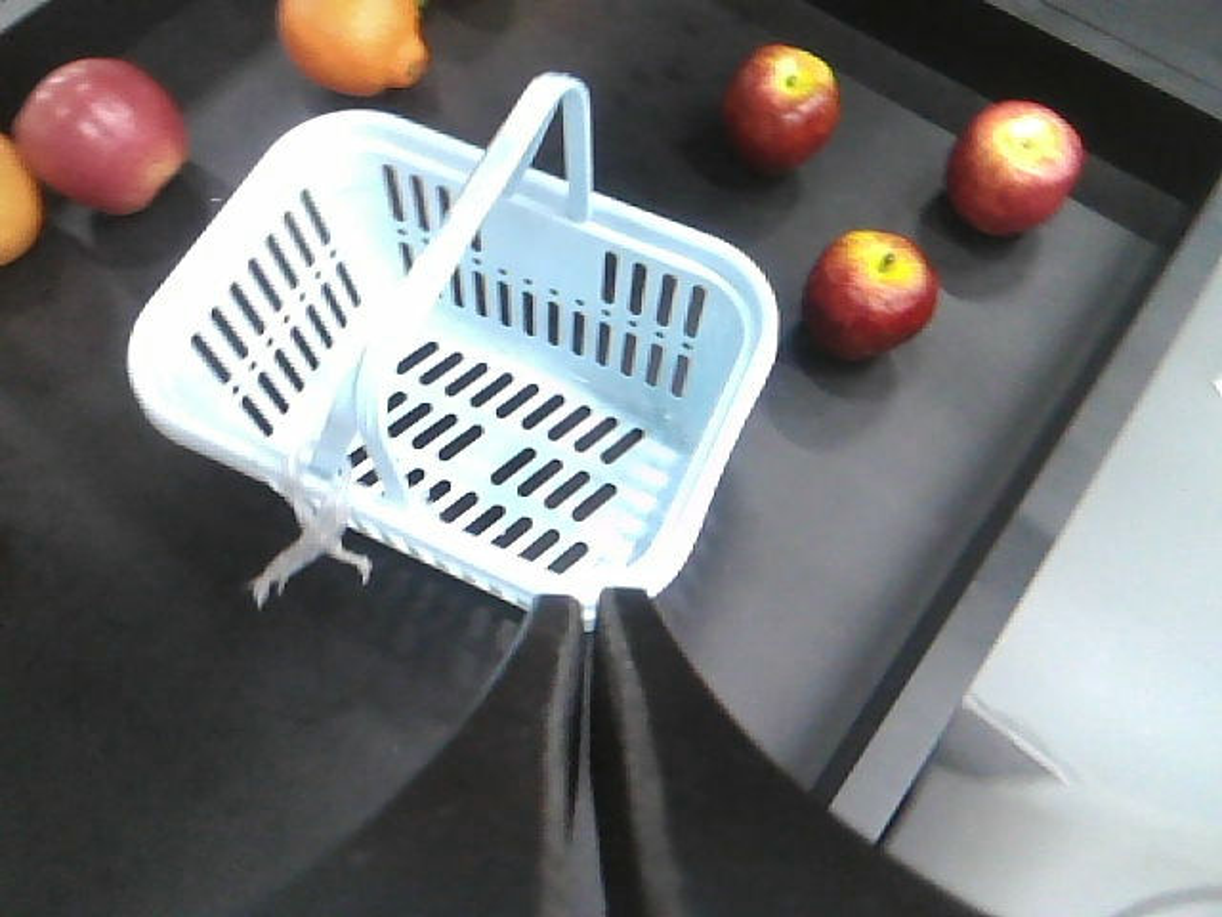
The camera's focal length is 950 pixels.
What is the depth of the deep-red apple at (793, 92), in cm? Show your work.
Physical span ≈ 7.7 cm
Edge pixels: (737, 149), (825, 61)
Span in pixels = sqrt((825 - 737)^2 + (149 - 61)^2) = 124 px
Distance = focal length * physical span / span in pixels = 950 * 7.7 / 124 = 59.0 cm
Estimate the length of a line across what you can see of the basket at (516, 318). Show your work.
Physical span ≈ 21.4 cm
Edge pixels: (302, 522), (633, 208)
Span in pixels = sqrt((633 - 302)^2 + (522 - 208)^2) = 456 px
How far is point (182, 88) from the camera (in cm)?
71.3
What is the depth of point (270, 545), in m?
0.549
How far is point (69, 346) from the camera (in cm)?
61.0
